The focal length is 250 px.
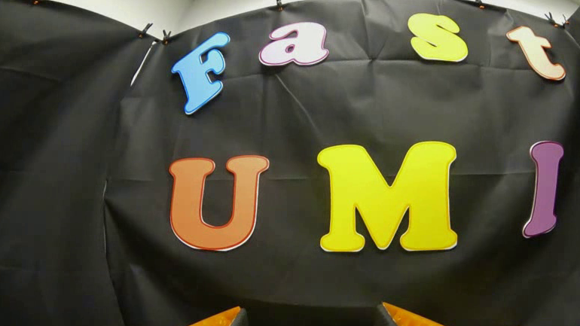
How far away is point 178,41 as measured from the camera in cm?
69.3

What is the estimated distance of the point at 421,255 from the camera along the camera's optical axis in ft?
1.425

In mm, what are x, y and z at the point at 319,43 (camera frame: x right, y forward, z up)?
(65, 585, 376)

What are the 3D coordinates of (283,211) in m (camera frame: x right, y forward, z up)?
(-0.015, 0.522, -0.120)

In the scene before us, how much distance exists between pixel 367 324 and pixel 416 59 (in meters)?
0.776

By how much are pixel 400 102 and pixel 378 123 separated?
8.5cm

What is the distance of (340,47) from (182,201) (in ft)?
2.009

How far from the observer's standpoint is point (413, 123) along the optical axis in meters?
0.496

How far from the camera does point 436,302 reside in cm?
40.4

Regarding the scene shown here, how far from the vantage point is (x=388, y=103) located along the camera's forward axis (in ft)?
1.706

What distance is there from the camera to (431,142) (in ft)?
1.555

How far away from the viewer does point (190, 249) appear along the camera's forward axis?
0.540 m

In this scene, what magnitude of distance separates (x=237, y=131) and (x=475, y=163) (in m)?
0.579

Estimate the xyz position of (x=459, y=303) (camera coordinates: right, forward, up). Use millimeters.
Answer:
(419, 390, -389)

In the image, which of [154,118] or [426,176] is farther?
[154,118]

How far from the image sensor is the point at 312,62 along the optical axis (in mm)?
576

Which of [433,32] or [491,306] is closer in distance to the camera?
[491,306]

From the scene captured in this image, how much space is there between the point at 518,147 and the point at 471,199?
0.749ft

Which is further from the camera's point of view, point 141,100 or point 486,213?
point 141,100

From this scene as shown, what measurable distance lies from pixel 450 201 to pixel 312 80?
461 millimetres

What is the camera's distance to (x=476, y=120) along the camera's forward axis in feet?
1.518
